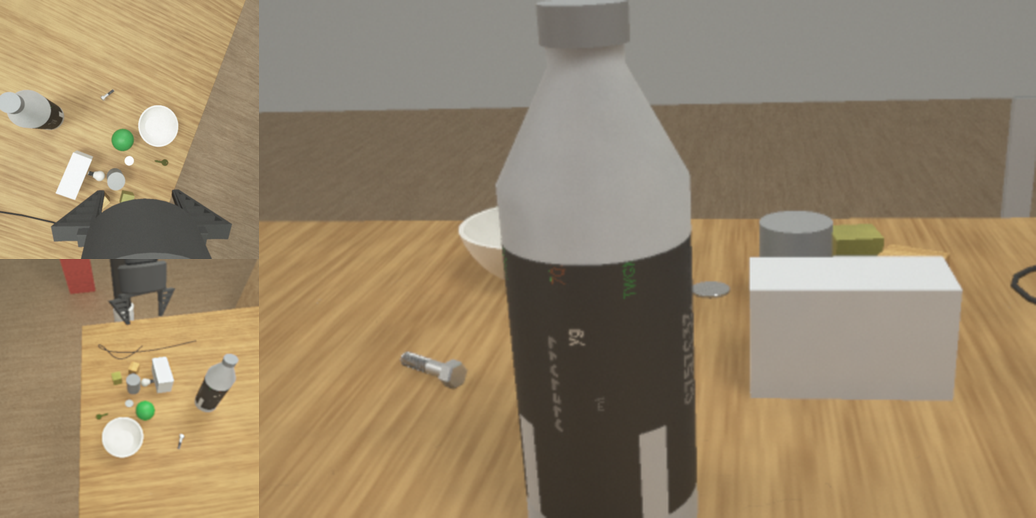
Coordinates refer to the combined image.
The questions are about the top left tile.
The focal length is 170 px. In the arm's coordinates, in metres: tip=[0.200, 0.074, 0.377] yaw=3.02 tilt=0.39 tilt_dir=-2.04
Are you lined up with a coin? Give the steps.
Coin: pixel (129, 160)
Spot straight below the gripper: (115, 155)
Gap right in the image ~ 0.037 m
Gap up in the image ~ -0.015 m
Image right, in the arm's axes = (cos(yaw), sin(yaw)) = (cos(3.02), sin(3.02)) = (-0.993, 0.121)
Image up, in the arm's axes = (-sin(yaw), cos(yaw)) = (-0.121, -0.993)
Move = gap right * image right + gap up * image up = 0.037 * (-0.993, 0.121) + (-0.015) * (-0.121, -0.993) = (-0.035, 0.019) m
Goal = tip + move = (0.200, 0.074) + (-0.035, 0.019) = (0.165, 0.093) m
Distance to move = sqrt((-0.035)**2 + 0.019**2) = 0.040 m
Lined up (within 0.02 m)? 0.040 >= 0.02, so no
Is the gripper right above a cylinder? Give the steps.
Cylinder: pixel (115, 179)
Spot straight below the gripper: (115, 155)
Gap right in the image ~ -0.003 m
Gap up in the image ~ -0.050 m
Image right, in the arm's axes = (cos(yaw), sin(yaw)) = (cos(3.02), sin(3.02)) = (-0.993, 0.121)
Image up, in the arm's axes = (-sin(yaw), cos(yaw)) = (-0.121, -0.993)
Move = gap right * image right + gap up * image up = -0.003 * (-0.993, 0.121) + (-0.050) * (-0.121, -0.993) = (0.009, 0.049) m
Goal = tip + move = (0.200, 0.074) + (0.009, 0.049) = (0.209, 0.123) m
Distance to move = sqrt(0.009**2 + 0.049**2) = 0.050 m
Lined up (within 0.02 m)? 0.050 >= 0.02, so no
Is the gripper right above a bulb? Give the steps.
Bulb: pixel (97, 175)
Spot straight below the gripper: (115, 155)
Gap right in the image ~ -0.047 m
Gap up in the image ~ -0.046 m
Image right, in the arm's axes = (cos(yaw), sin(yaw)) = (cos(3.02), sin(3.02)) = (-0.993, 0.121)
Image up, in the arm's axes = (-sin(yaw), cos(yaw)) = (-0.121, -0.993)
Move = gap right * image right + gap up * image up = -0.047 * (-0.993, 0.121) + (-0.046) * (-0.121, -0.993) = (0.052, 0.040) m
Goal = tip + move = (0.200, 0.074) + (0.052, 0.040) = (0.252, 0.114) m
Distance to move = sqrt(0.052**2 + 0.040**2) = 0.066 m
Lined up (within 0.02 m)? 0.066 >= 0.02, so no
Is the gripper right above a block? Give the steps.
Block: pixel (74, 174)
Spot straight below the gripper: (115, 155)
Gap right in the image ~ -0.095 m
Gap up in the image ~ -0.035 m
Image right, in the arm's axes = (cos(yaw), sin(yaw)) = (cos(3.02), sin(3.02)) = (-0.993, 0.121)
Image up, in the arm's axes = (-sin(yaw), cos(yaw)) = (-0.121, -0.993)
Move = gap right * image right + gap up * image up = -0.095 * (-0.993, 0.121) + (-0.035) * (-0.121, -0.993) = (0.099, 0.023) m
Goal = tip + move = (0.200, 0.074) + (0.099, 0.023) = (0.299, 0.097) m
Distance to move = sqrt(0.099**2 + 0.023**2) = 0.102 m
Lined up (within 0.02 m)? 0.102 >= 0.02, so no
